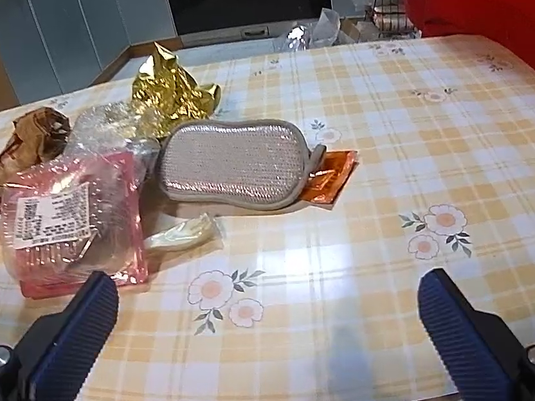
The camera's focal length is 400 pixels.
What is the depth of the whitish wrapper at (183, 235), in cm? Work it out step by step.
Physical size ≈ 6.9 cm
Opposite edges: (145, 247), (216, 225)
Size in pixels = √((216 - 145)² + (247 - 225)²) = 74 px
Distance from the camera = focal length · physical size / size in pixels = 400 · 6.9 / 74 = 37.3 cm
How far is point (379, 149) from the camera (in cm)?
42.7
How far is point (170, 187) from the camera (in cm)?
39.6
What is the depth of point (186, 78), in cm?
43.8
